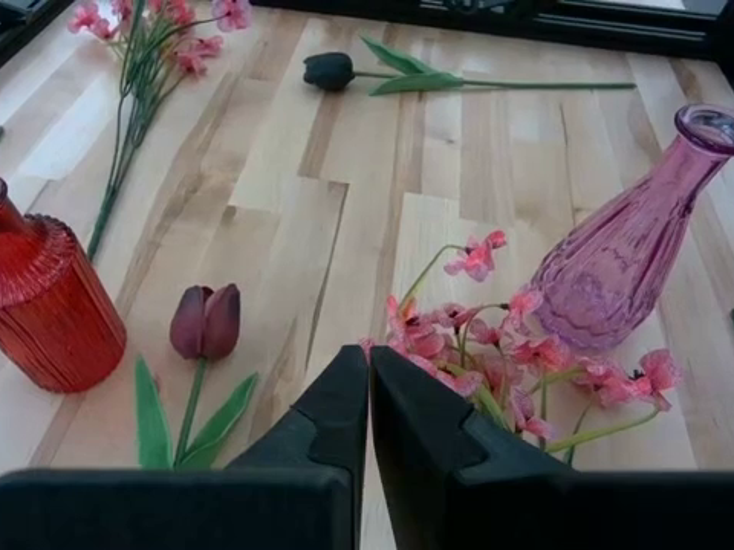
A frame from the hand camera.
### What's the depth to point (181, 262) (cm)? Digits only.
33

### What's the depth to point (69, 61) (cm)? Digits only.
47

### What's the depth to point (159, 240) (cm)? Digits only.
34

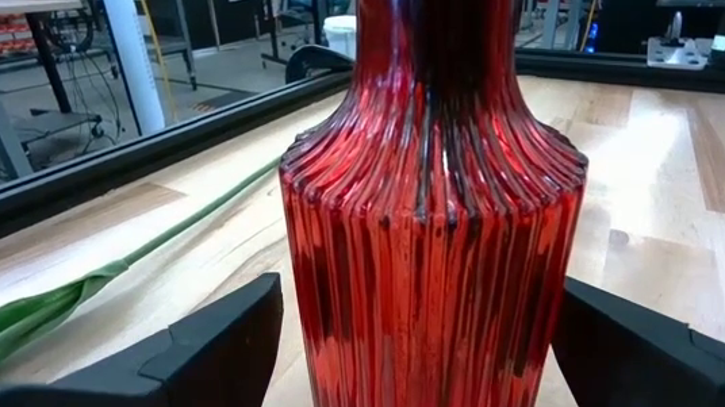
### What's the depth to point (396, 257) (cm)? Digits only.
7

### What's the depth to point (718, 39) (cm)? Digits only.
43

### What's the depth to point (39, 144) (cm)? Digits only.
273

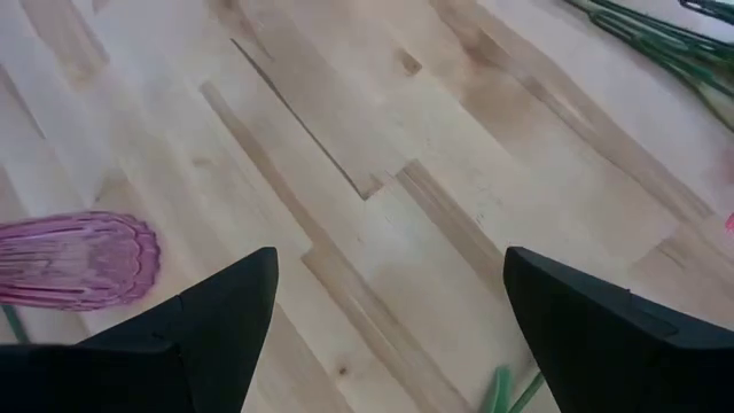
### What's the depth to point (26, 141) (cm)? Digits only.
31

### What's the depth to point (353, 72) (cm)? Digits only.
26

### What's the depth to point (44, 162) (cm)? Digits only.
31

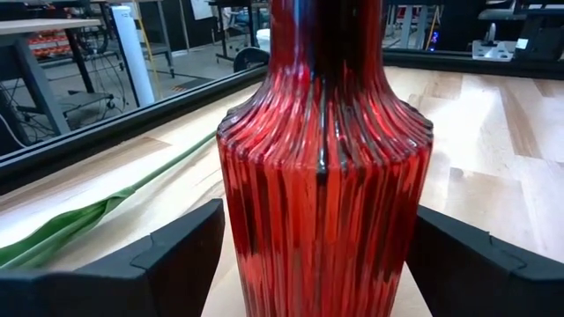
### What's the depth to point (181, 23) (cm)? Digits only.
390

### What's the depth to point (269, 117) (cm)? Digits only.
7

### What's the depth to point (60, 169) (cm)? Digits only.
23

